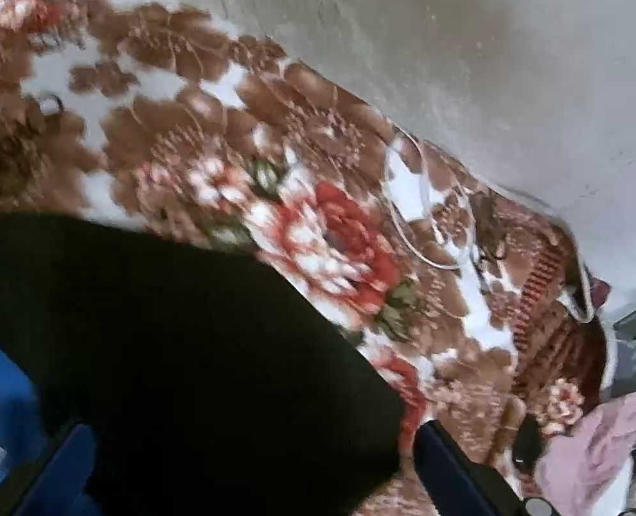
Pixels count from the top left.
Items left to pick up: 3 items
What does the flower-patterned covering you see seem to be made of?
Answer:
Soft fabric
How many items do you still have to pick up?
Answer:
3 items
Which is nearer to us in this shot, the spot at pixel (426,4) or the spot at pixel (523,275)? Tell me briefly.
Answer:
The spot at pixel (426,4) is nearer the lens.
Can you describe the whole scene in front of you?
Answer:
A floral fabric in brown, white and red is spread across most of the view, with a large black shape covering part of it and a thin white cord lying on top. A plain pale grey surface fills the upper right, and some pink cloth is bunched near the lower right corner. Blue and dark parts show along the bottom edge.
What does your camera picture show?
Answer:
It shows a flower-patterned cloth with a white cord on it, a big black shape in front, and a plain pale surface behind.
